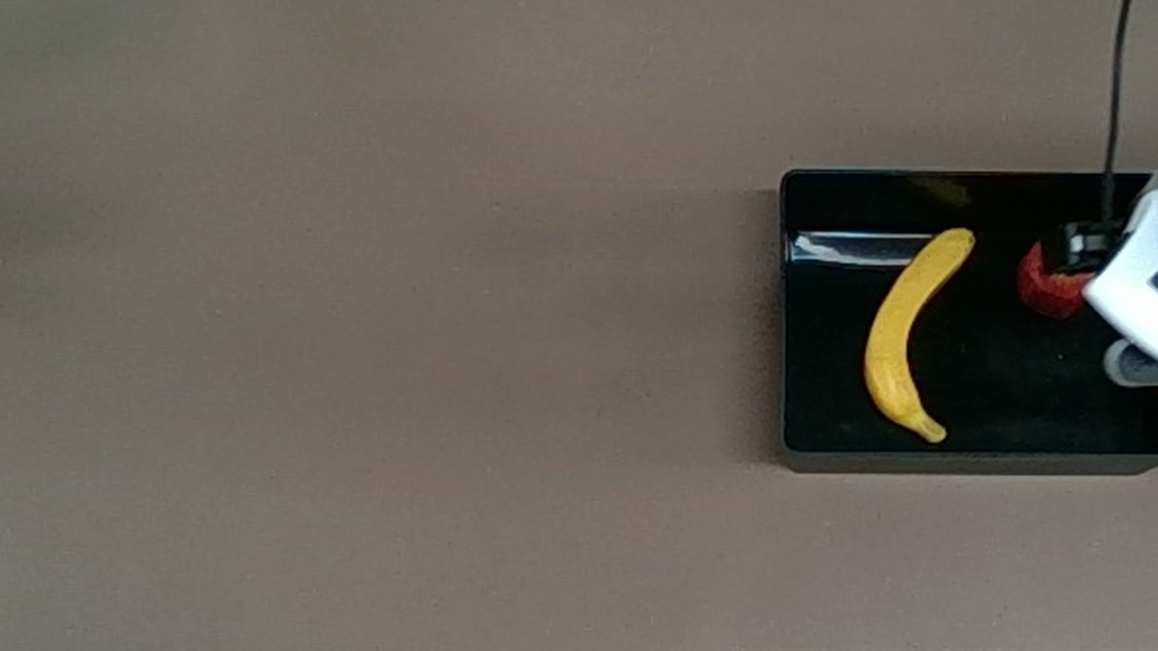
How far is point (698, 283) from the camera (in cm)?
113.0
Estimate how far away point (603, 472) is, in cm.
107.7
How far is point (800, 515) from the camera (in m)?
1.065
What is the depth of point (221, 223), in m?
1.151
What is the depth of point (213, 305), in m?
1.125
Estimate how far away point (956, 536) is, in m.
1.061
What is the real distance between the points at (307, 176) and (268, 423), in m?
0.234
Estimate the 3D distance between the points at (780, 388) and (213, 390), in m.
0.491
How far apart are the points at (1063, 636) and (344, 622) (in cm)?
58.5
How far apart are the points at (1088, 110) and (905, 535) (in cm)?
44.2
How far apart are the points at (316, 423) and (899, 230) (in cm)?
53.8
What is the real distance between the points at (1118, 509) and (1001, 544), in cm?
10.4
